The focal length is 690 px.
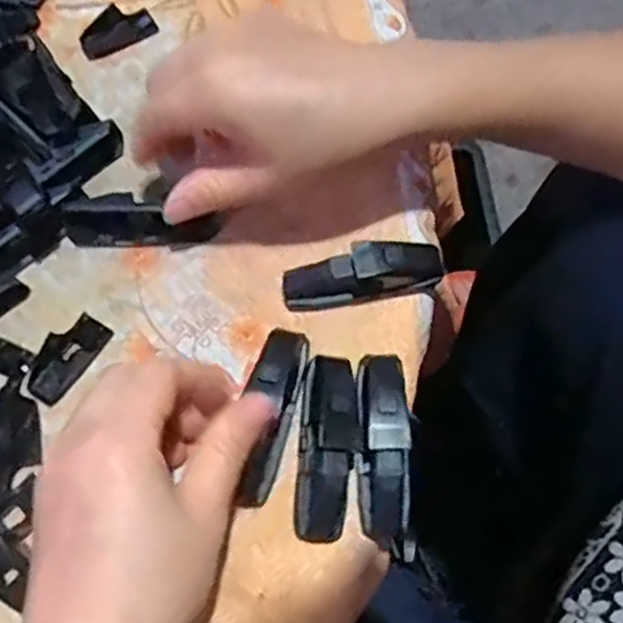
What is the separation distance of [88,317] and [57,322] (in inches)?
0.58

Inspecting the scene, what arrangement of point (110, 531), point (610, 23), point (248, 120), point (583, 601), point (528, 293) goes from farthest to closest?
point (610, 23)
point (528, 293)
point (583, 601)
point (248, 120)
point (110, 531)

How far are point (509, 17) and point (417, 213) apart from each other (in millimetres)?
987

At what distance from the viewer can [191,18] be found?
38.6 cm

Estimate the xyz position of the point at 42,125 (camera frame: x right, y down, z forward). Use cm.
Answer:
(-12.9, -9.0, 33.9)

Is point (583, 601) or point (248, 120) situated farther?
point (583, 601)

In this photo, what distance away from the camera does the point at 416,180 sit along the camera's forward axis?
347 mm

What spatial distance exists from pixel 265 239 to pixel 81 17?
0.179m

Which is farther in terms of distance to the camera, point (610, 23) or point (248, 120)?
point (610, 23)

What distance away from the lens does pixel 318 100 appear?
10.80 inches

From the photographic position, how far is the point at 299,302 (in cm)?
32.7

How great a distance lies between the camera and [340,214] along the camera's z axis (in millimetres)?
338

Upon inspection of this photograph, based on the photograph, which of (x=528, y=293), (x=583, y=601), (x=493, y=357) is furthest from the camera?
(x=493, y=357)

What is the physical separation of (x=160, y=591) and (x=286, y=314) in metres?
0.134

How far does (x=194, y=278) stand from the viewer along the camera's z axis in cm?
33.8

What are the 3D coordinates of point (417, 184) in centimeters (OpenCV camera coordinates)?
(5.4, -6.5, 34.7)

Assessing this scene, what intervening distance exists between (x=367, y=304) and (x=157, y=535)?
141 mm

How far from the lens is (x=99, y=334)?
0.332 meters

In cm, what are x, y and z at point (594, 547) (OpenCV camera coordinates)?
(14.5, 12.1, 35.0)

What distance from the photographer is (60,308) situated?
337 millimetres

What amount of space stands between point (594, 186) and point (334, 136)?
6.81 inches

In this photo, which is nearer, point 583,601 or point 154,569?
point 154,569

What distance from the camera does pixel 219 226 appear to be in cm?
34.5
